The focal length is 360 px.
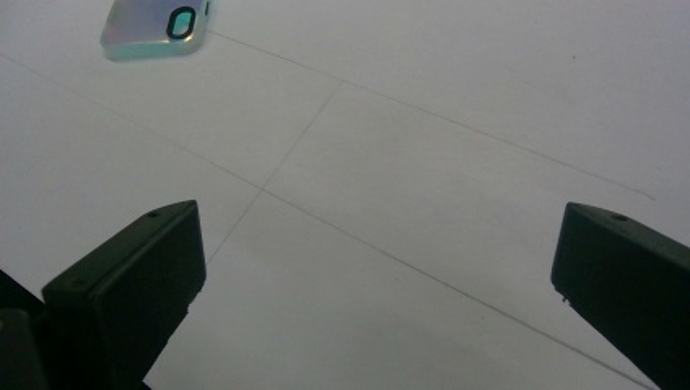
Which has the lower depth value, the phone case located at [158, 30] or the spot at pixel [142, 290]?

spot at pixel [142, 290]

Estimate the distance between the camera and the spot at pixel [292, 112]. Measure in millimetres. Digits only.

229

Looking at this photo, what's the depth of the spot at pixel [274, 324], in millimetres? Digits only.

172

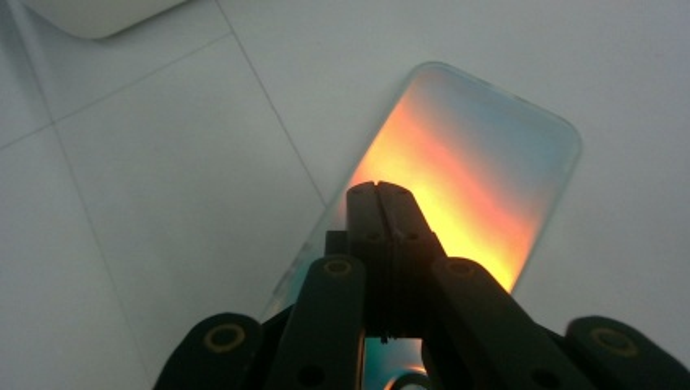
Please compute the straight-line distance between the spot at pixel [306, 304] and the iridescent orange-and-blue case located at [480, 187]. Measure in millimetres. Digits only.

105

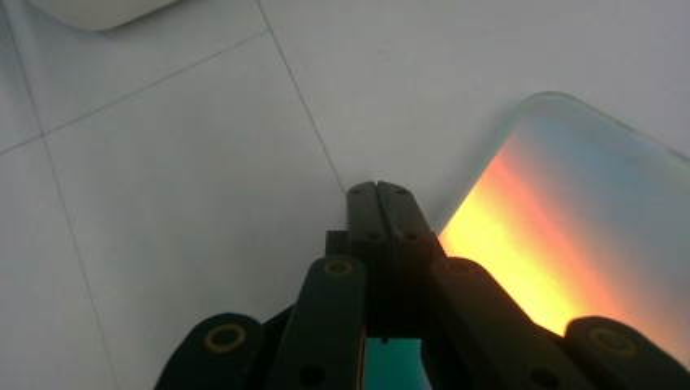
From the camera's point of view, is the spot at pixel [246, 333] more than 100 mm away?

No

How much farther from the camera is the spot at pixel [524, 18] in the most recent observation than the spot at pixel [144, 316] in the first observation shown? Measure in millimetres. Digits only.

54

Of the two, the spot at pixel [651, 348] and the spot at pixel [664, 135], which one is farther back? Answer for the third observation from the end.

spot at pixel [664, 135]

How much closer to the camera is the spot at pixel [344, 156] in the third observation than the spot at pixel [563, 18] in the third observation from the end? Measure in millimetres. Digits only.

131

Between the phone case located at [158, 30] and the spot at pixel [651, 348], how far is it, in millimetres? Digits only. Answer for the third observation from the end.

314

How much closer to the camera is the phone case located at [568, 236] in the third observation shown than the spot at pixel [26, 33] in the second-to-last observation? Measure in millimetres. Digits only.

61

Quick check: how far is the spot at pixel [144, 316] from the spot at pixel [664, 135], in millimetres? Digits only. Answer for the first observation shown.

265

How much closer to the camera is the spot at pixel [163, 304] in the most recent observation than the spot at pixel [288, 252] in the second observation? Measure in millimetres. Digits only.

29

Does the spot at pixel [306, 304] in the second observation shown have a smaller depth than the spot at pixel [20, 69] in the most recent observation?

Yes

